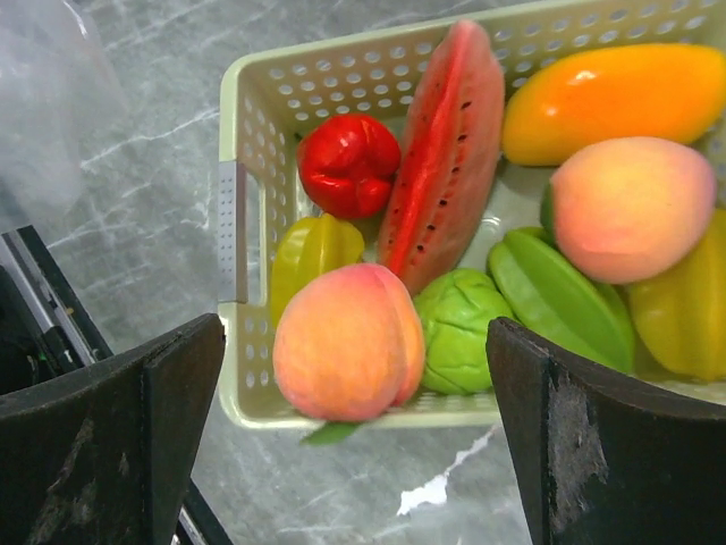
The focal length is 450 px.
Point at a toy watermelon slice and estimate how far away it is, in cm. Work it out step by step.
Pixel: (449, 142)
Endpoints: (415, 293), (479, 25)
Size in pixels = sqrt((479 - 415)^2 + (293 - 25)^2) = 276 px
Real size: about 14.1 cm
Distance from the camera = focal length * real size / size in pixels = 450 * 14.1 / 276 = 23.0 cm
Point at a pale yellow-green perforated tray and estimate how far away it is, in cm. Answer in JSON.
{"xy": [278, 93], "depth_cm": 28.5}
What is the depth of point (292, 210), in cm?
31.4
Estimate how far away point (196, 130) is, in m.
0.356
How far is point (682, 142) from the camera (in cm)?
24.5
